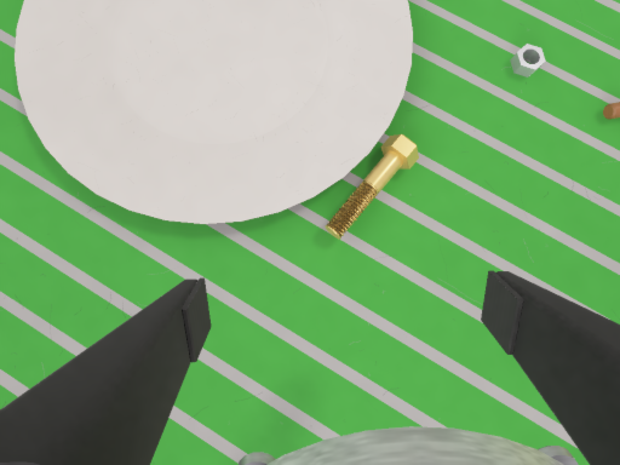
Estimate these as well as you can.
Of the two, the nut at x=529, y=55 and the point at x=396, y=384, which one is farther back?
the nut at x=529, y=55
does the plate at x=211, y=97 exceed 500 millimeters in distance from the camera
nope
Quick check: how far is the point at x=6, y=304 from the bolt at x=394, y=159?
23.5 centimeters
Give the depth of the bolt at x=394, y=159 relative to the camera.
21.2 centimeters
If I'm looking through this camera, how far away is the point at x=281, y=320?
21.0 centimeters
